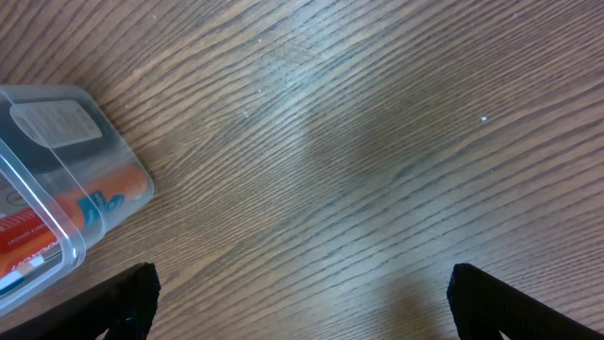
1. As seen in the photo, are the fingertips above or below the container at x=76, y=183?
below
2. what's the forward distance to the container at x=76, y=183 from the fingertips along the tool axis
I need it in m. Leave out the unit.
0.098
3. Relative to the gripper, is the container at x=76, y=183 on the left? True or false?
true
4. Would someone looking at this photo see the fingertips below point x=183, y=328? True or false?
false
